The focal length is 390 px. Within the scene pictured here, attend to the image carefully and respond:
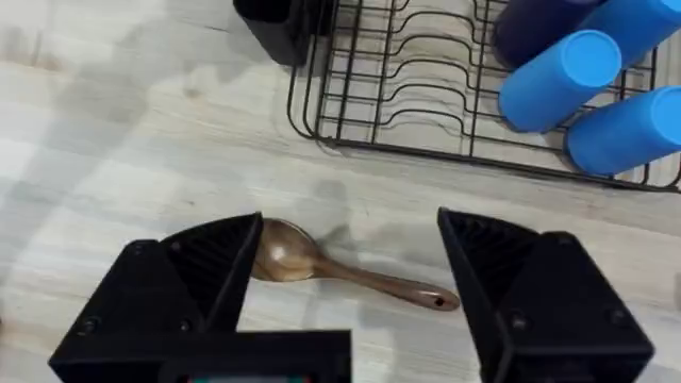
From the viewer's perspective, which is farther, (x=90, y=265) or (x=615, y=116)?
(x=90, y=265)

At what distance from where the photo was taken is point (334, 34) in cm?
46.2

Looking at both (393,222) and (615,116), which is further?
(393,222)

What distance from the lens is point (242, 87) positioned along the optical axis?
462 millimetres

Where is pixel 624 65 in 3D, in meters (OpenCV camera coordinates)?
(0.288, -0.125, 0.402)

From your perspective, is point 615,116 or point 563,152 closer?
point 615,116

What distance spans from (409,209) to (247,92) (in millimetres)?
234

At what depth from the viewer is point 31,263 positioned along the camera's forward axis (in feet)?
1.452

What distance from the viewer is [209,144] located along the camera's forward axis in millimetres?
454

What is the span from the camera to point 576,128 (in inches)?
16.14

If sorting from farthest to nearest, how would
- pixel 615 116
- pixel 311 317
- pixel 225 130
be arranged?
pixel 225 130, pixel 311 317, pixel 615 116

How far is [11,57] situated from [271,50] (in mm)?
344

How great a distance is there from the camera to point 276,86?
0.461 metres

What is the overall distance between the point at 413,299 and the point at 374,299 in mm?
44

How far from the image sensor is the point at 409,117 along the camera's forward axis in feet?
1.479

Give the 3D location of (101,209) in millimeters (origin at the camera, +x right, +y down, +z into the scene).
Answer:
(-281, 27, 448)

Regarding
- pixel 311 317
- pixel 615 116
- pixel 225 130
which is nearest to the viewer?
pixel 615 116

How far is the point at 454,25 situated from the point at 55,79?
48.3cm

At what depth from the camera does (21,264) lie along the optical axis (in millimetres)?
443

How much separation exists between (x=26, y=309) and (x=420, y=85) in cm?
51.4

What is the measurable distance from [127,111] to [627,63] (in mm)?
555

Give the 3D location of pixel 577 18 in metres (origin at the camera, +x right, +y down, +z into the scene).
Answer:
(0.206, -0.149, 0.346)

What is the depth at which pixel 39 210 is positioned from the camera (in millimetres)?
450
